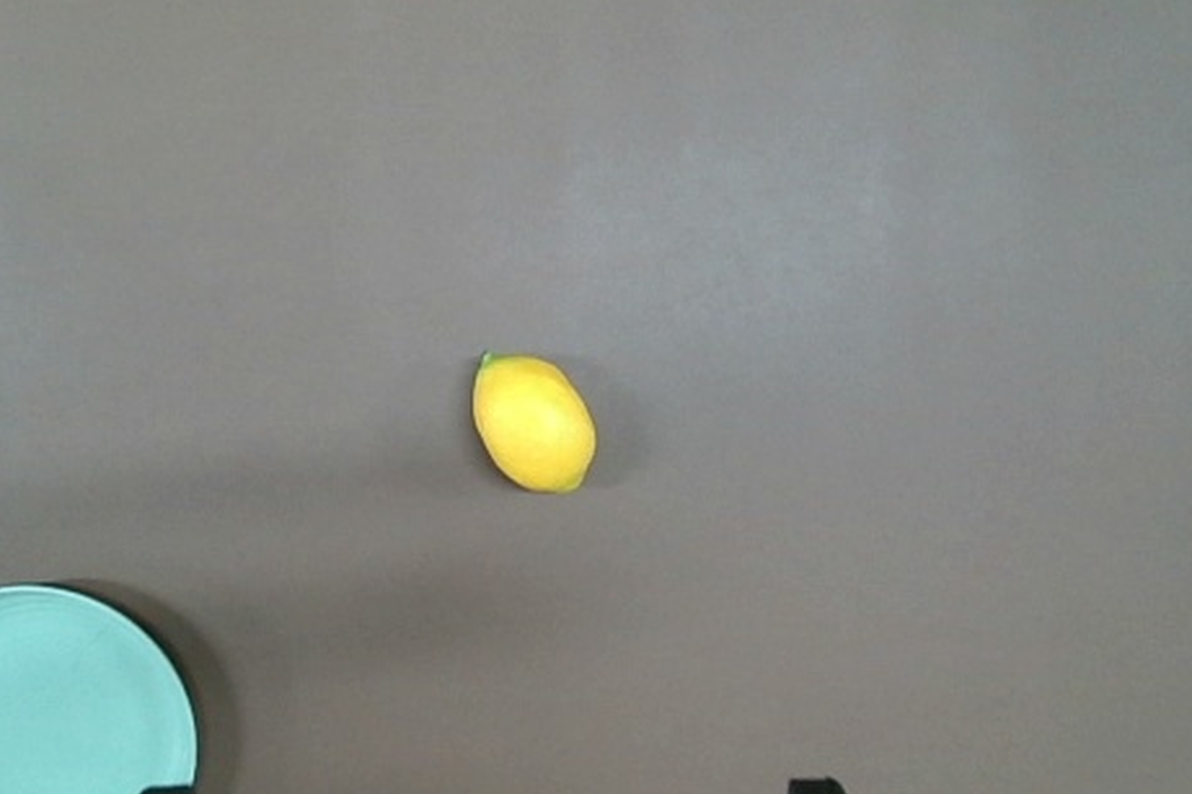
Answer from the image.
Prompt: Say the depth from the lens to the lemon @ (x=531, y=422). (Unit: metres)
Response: 0.559 metres

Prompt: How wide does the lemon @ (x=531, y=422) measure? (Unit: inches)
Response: 2.8 inches

